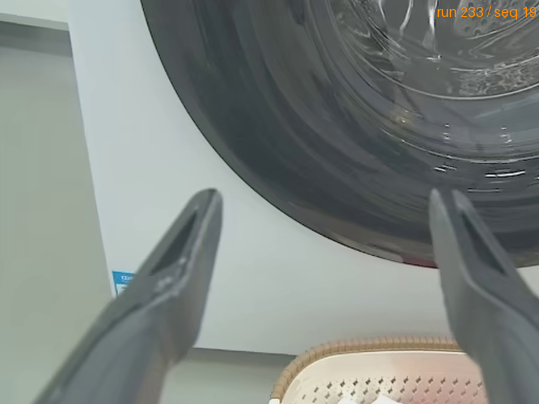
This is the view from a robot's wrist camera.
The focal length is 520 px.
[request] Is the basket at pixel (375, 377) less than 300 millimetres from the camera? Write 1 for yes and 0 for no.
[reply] 0
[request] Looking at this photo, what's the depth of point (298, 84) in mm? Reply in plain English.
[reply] 369 millimetres from the camera.
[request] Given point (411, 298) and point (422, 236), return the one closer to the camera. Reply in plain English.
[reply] Point (422, 236) is in front.
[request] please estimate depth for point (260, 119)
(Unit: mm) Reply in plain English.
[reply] Depth: 382 millimetres.
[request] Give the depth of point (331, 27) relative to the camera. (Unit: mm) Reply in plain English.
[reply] The camera is 356 millimetres from point (331, 27).
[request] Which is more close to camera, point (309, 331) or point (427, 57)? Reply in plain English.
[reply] Point (427, 57).
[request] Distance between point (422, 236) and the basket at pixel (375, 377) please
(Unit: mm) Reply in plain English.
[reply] That's roughly 161 millimetres.
